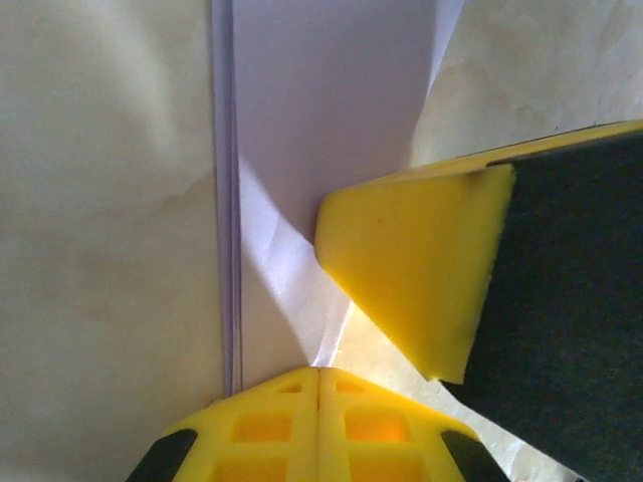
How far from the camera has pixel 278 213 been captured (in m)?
0.08

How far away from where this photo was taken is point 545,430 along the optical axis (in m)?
0.05

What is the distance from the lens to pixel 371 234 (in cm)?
6.8

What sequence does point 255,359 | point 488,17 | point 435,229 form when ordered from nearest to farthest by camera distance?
point 435,229
point 255,359
point 488,17

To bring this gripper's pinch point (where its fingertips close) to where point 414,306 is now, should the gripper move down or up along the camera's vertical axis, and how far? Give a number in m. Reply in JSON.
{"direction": "up", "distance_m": 0.025}

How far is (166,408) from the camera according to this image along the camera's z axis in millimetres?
74

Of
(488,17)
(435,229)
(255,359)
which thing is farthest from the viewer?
(488,17)

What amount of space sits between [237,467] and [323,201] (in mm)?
51

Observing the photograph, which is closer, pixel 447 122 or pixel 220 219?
pixel 220 219

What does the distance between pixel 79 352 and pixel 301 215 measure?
47 mm

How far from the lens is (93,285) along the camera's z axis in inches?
2.45

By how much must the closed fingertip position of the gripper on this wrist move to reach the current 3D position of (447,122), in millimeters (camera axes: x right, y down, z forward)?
(34, -66, 10)

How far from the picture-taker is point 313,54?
0.08m

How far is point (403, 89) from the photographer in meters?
0.09

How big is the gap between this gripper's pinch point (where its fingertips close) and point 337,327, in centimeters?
1.5

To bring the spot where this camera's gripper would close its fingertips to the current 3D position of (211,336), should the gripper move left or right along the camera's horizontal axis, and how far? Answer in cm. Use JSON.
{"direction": "left", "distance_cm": 2.1}

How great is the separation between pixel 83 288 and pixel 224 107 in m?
0.04

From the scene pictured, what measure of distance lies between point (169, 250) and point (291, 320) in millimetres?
32

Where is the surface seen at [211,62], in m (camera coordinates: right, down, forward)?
(-0.017, -0.030, 0.065)

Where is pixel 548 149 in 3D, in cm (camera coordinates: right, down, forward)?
(3.1, -1.3, 5.2)

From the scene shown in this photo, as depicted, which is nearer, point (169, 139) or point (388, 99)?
point (169, 139)

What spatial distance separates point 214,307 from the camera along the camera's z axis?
0.08 m

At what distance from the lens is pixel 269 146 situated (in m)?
0.07

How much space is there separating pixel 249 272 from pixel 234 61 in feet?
0.13

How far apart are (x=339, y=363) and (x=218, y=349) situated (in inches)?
1.34

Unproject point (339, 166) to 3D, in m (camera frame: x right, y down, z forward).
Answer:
(0.005, -0.017, 0.086)

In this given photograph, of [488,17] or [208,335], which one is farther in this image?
[488,17]
